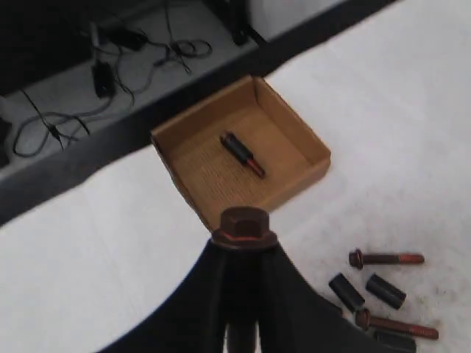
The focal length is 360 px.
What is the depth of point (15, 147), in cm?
137.9
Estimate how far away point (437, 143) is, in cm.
44.5
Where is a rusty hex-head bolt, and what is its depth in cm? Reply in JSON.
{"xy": [244, 223], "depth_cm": 10.8}
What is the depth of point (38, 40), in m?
1.44
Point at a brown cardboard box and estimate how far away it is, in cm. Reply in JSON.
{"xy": [286, 188], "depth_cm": 38.9}
